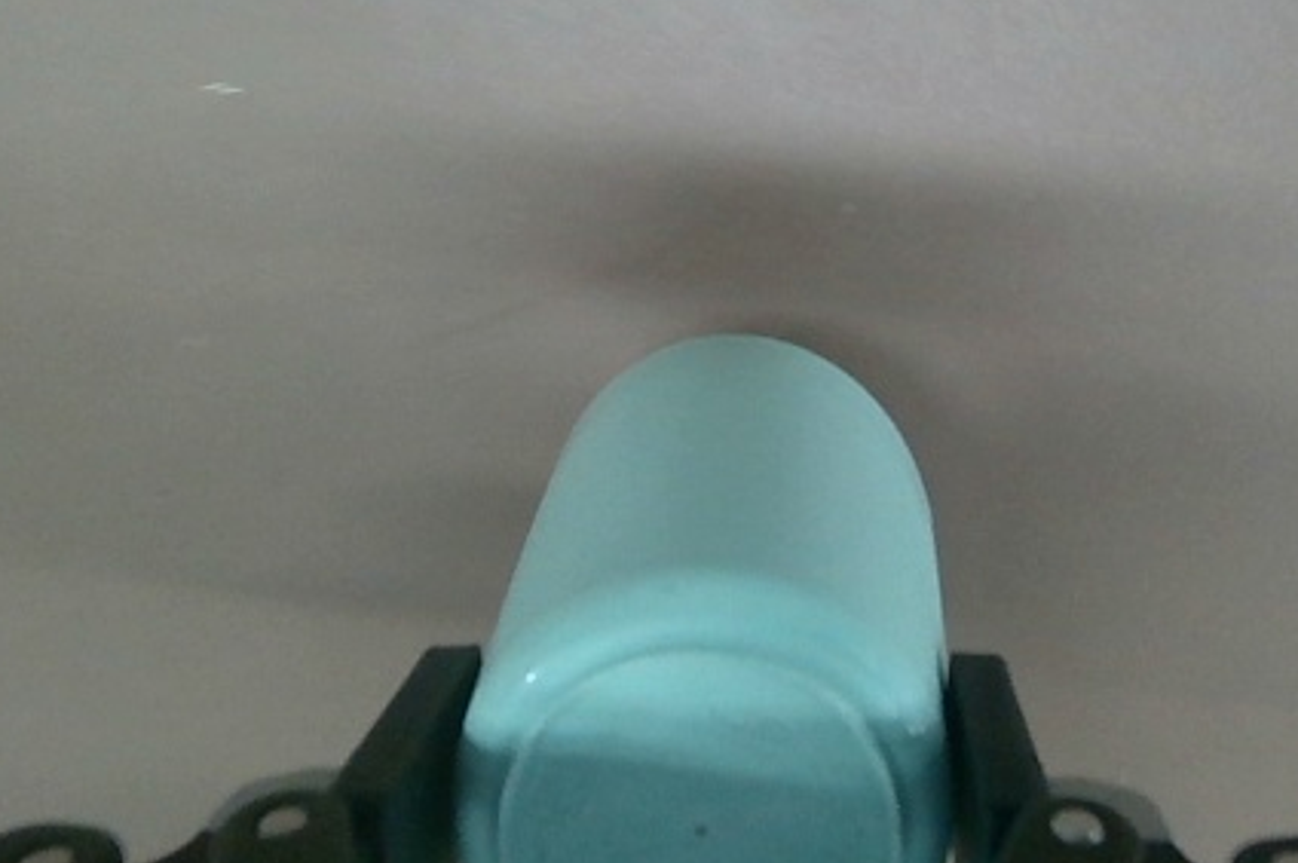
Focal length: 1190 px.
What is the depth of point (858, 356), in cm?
26.6
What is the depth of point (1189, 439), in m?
0.269
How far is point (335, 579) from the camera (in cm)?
27.5
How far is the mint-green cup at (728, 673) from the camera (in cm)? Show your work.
Real size ≈ 5.3 cm
Endpoints: (482, 673), (941, 673)
Apparent size = 941 − 482 = 459 px
Depth = focal length × real size ÷ apparent size = 1190 × 5.3 ÷ 459 = 13.7 cm
